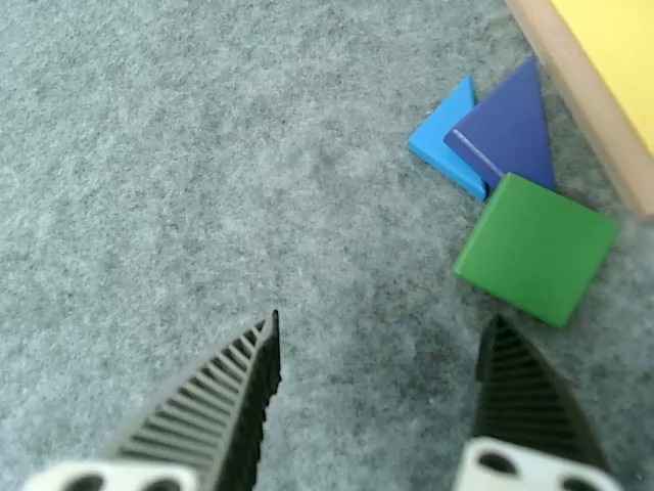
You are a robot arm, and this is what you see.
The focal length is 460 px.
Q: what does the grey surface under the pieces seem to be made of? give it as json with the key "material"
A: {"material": "felt or carpet-like fabric"}
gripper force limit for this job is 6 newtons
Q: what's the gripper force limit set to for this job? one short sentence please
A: the gripper force limit is 6 newtons.
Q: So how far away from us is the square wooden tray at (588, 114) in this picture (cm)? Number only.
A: 14.1
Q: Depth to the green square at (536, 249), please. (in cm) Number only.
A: 12.2
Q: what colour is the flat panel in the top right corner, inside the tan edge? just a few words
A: bright yellow
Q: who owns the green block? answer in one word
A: unknown
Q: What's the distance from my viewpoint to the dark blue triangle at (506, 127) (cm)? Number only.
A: 13.8
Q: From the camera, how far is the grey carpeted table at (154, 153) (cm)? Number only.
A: 19.6
